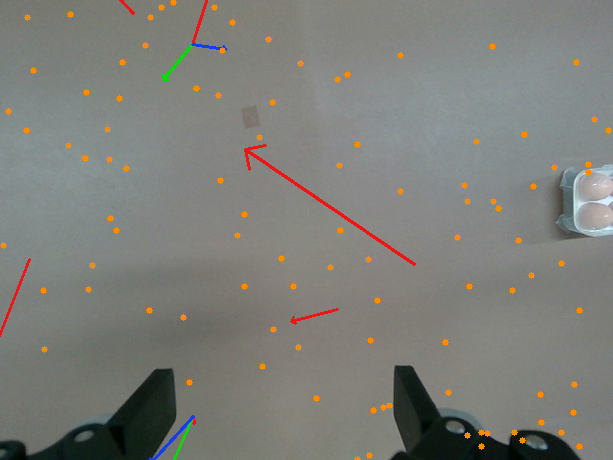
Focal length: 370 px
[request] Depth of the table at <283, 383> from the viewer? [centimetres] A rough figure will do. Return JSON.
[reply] {"estimate_cm": 62}
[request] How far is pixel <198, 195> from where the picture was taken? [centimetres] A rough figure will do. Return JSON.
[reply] {"estimate_cm": 57}
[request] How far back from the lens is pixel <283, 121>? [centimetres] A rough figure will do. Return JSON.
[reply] {"estimate_cm": 56}
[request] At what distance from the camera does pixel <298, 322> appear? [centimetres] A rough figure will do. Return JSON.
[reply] {"estimate_cm": 60}
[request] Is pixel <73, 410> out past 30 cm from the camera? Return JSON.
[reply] {"estimate": true}
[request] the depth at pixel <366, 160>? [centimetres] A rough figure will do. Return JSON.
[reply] {"estimate_cm": 57}
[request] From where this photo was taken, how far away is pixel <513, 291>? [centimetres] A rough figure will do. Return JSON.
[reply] {"estimate_cm": 61}
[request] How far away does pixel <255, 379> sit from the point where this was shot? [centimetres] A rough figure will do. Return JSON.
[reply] {"estimate_cm": 61}
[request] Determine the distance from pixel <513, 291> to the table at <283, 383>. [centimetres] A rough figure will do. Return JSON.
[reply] {"estimate_cm": 41}
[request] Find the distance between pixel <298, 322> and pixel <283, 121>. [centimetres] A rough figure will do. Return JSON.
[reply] {"estimate_cm": 32}
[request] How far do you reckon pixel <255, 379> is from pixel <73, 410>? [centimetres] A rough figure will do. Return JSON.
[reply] {"estimate_cm": 31}
